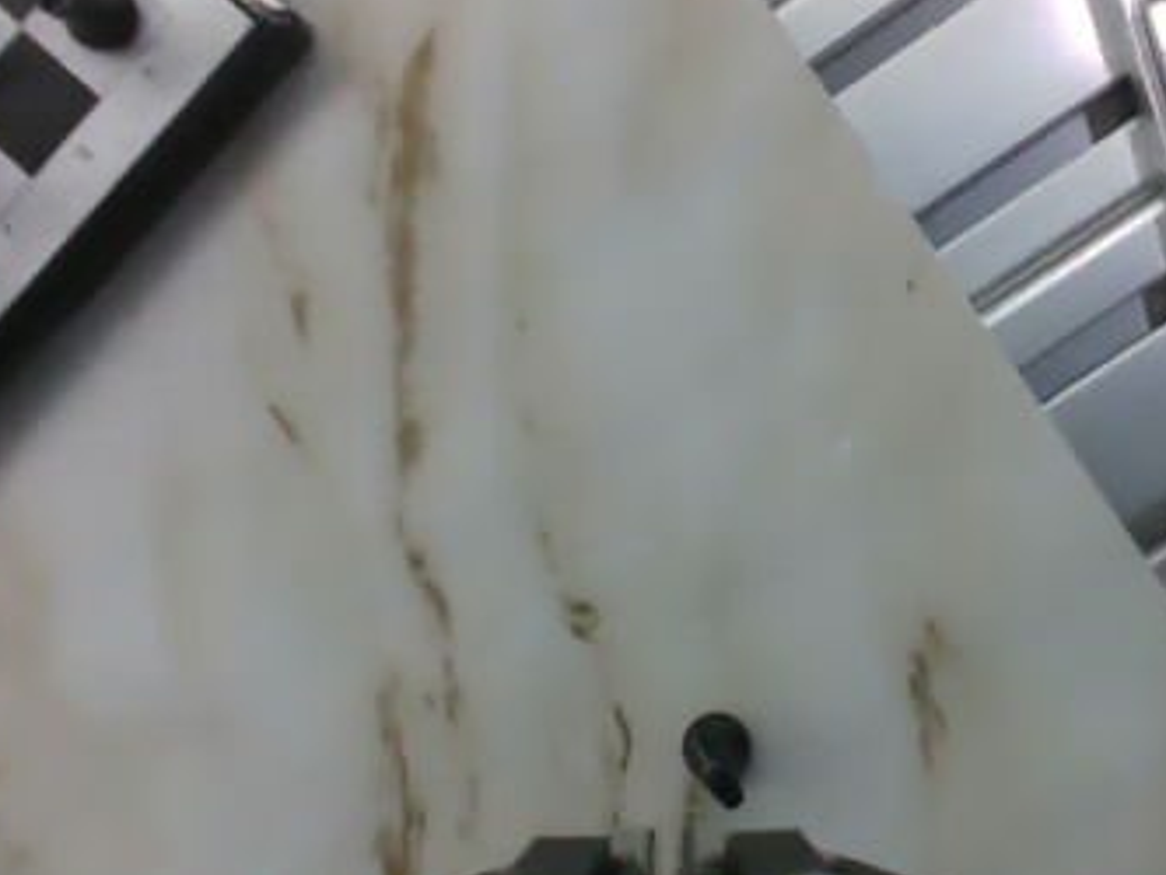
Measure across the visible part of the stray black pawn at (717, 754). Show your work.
Physical size ≈ 1.9 cm
Opposite edges: (717, 712), (717, 803)
Size in the image = 803 - 712 = 91 px
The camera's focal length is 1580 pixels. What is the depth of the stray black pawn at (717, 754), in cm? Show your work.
Depth = focal length * physical size / size in the image = 1580 * 1.9 / 91 = 33.0 cm
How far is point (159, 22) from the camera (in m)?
0.33
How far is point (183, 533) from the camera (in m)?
0.35
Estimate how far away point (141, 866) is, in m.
0.35
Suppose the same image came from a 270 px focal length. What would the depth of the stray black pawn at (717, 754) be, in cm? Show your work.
Depth = focal length * physical size / size in the image = 270 * 1.9 / 91 = 5.6 cm
